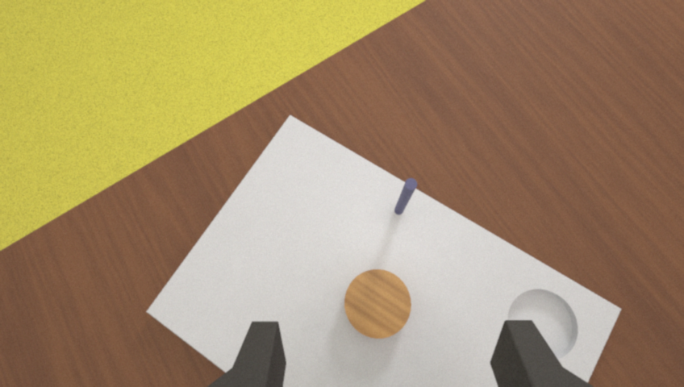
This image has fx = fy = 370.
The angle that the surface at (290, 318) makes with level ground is 0 degrees.
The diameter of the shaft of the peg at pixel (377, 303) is 3cm.
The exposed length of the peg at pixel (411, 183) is 5cm.
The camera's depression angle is 75 degrees.
